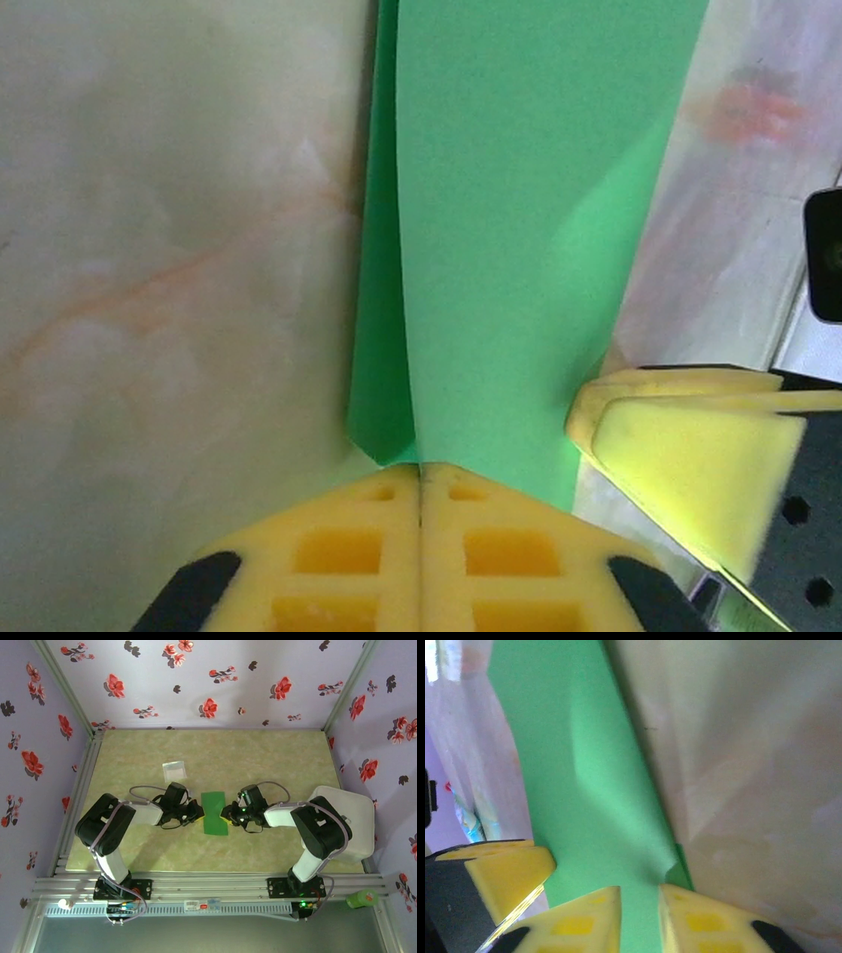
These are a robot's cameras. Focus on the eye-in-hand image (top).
> Robot, how far forward along the approach axis is the doubled paper at [533, 185] from your fingertips? Tell me briefly.
The doubled paper at [533, 185]: 1.5 inches.
> Horizontal and vertical move so the jaws point at the doubled paper at [533, 185]? Answer in a sentence.
That's 0.8 inches right and 1.3 inches up.
